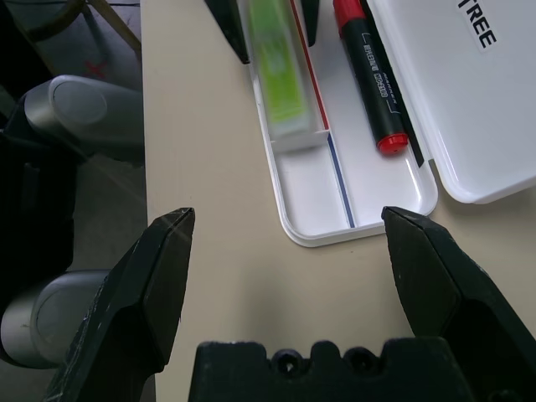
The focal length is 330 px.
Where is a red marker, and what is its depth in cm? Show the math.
Location: (380, 102)
Endpoints: (356, 79), (383, 70)
Apparent span = sqrt((383 - 356)**2 + (79 - 70)**2) = 28 px
Real span ~ 1.6 cm
Depth = focal length * real span / apparent span = 330 * 1.6 / 28 = 18.9 cm
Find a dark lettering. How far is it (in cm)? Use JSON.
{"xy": [488, 38], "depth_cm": 15.4}
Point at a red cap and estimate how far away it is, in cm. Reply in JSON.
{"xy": [395, 142], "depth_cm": 18.5}
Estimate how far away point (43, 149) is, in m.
0.360
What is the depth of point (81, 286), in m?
0.325
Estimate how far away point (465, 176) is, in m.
0.166
